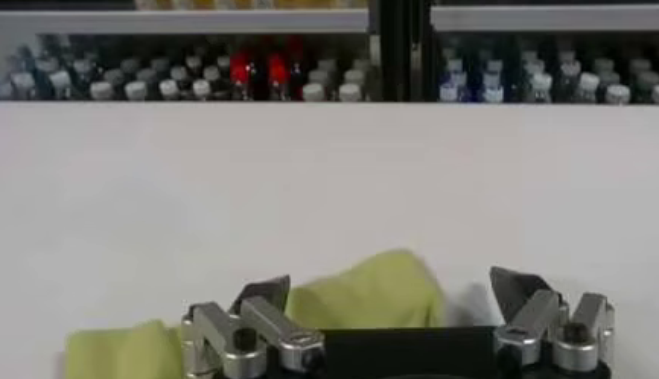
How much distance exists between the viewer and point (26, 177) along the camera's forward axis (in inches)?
13.61

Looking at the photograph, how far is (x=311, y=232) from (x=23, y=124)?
0.893 ft

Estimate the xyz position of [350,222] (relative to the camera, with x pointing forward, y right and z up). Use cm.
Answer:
(27.5, 1.2, -1.8)

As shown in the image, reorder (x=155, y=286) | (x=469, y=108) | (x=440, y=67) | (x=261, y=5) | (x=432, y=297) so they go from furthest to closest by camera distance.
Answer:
(x=440, y=67) → (x=261, y=5) → (x=469, y=108) → (x=155, y=286) → (x=432, y=297)

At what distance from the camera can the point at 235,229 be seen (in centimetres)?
28.2

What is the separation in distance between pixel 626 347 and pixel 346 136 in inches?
8.43

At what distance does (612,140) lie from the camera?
1.028 feet

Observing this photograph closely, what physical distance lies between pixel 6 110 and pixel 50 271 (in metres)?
0.23

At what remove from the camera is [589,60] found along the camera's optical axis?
0.95 metres

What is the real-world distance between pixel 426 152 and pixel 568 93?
2.210ft

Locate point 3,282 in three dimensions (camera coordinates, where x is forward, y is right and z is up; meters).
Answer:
(0.267, -0.160, -0.045)

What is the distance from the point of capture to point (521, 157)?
308 mm

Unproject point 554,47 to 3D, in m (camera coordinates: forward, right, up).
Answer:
(0.963, 0.452, 0.284)

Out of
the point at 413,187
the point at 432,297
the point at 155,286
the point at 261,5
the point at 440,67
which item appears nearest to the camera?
the point at 432,297

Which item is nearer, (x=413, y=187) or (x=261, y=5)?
(x=413, y=187)

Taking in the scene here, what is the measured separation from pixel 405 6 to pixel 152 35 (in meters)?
0.69

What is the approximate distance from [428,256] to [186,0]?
0.80m

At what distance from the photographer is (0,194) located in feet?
1.09

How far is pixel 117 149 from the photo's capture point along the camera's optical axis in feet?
1.19

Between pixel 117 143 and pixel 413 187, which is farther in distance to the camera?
pixel 117 143

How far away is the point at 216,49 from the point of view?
1.14m

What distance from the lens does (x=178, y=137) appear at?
368mm

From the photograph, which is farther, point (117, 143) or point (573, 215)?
point (117, 143)
